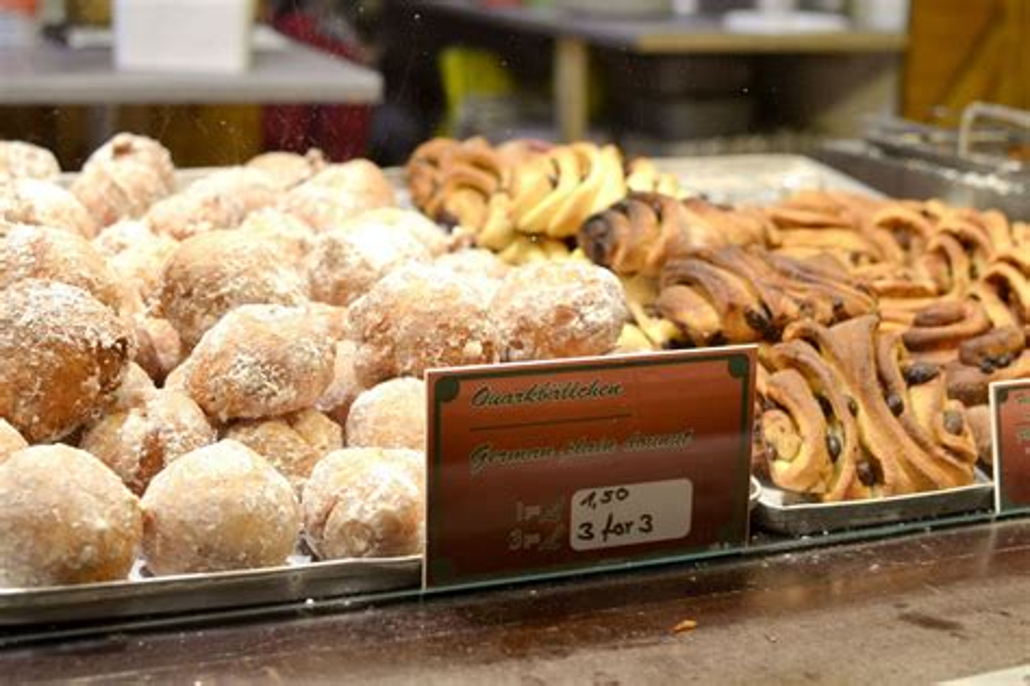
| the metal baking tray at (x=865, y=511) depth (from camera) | 101.4 centimeters |
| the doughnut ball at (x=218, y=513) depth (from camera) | 90.0 centimeters |
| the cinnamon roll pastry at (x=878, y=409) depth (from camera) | 105.8 centimeters |
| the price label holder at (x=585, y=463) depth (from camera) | 94.2 centimeters |
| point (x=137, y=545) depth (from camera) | 90.7 centimeters |
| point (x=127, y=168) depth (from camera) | 128.1 centimeters |
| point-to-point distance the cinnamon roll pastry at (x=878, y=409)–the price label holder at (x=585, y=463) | 18.9 centimeters |
